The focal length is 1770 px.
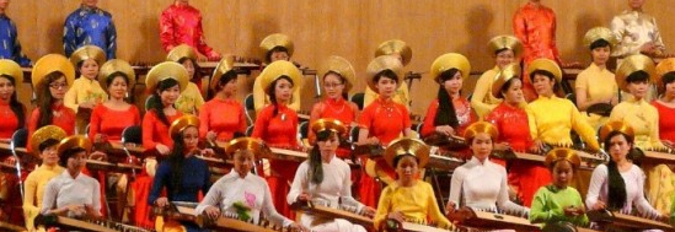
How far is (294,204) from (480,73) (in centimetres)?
446

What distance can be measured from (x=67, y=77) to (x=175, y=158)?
6.22 feet

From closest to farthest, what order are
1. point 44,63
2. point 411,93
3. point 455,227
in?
point 455,227
point 44,63
point 411,93

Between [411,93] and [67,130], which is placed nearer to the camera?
[67,130]

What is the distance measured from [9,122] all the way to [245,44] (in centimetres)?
310

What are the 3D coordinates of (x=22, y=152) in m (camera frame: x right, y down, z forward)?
(-2.01, 0.24, 11.25)

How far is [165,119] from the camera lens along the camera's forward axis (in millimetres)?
11567

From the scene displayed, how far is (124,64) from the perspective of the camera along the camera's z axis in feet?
39.6

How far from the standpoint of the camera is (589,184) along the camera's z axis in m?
11.4

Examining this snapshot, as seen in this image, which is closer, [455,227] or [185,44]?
[455,227]

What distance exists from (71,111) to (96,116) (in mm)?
346

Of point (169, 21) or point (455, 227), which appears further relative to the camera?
point (169, 21)

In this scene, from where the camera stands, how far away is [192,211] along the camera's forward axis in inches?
398

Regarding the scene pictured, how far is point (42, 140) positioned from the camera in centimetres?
1077

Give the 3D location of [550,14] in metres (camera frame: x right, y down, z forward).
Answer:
(1.64, -0.79, 13.68)

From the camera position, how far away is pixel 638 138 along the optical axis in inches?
457

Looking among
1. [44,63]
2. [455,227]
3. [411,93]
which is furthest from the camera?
[411,93]

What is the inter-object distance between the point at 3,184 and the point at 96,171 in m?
0.73

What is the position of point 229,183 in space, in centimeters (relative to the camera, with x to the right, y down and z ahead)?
(-63, 39, 1026)

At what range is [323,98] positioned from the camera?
13.8m

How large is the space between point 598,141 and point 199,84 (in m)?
3.20

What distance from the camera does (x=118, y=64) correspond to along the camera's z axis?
1198cm

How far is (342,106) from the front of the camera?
39.7 feet
